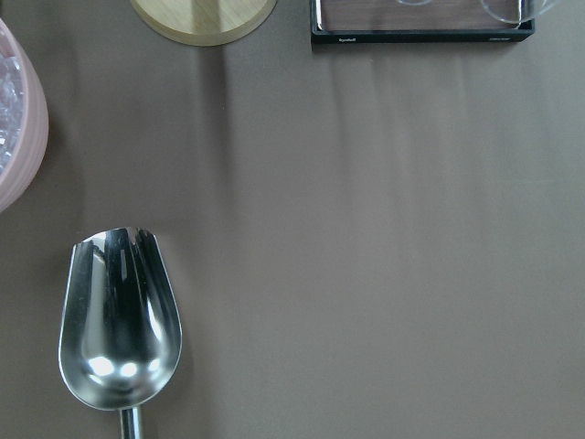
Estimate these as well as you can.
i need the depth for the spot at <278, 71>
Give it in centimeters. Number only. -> 39.9
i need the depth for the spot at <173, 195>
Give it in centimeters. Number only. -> 38.5
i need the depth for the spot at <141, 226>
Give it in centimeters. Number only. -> 38.1
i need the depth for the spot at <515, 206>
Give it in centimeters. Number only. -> 40.2
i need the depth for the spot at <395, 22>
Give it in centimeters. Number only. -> 40.3
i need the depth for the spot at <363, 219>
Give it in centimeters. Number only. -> 39.3
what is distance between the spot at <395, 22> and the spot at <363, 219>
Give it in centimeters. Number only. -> 19.1
